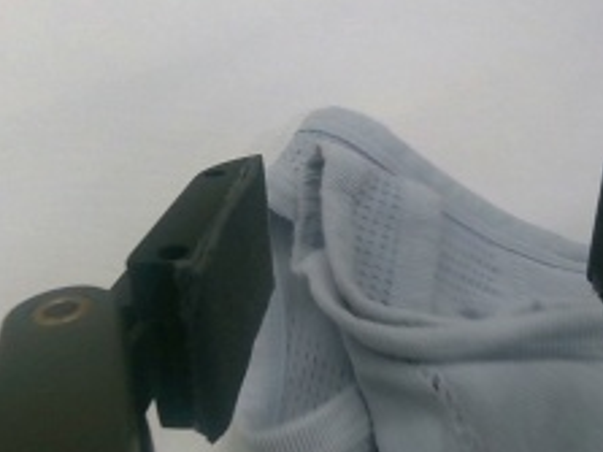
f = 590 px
Q: How far away does the surface at column 306, row 285 sit from the point where this was shot (inches)? Reply in plain English.
A: Somewhere near 7.1 inches.
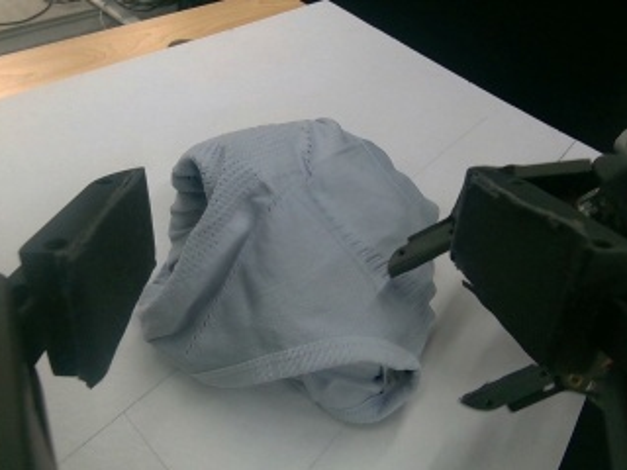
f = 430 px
Q: How far away does the surface at column 304, row 226 sit from the point where this was shot (inches)? Reply in plain English.
A: Somewhere near 9.1 inches.
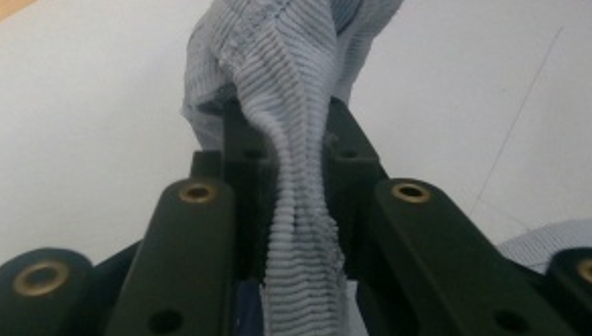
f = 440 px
Q: How far away does the surface at column 520, row 162 sit from the point where this was shot (inches)? Reply in plain English.
A: Somewhere near 10.6 inches.
